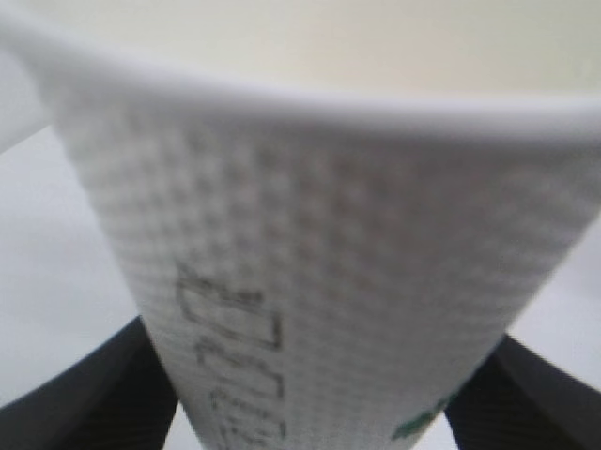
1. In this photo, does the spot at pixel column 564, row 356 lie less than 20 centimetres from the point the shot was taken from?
Nope.
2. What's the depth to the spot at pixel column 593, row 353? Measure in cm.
29.4
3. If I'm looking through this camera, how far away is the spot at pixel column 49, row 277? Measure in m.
0.333
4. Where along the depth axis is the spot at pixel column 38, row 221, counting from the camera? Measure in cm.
38.4
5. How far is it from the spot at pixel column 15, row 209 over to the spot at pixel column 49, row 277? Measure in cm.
10.3
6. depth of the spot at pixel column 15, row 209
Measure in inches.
15.6
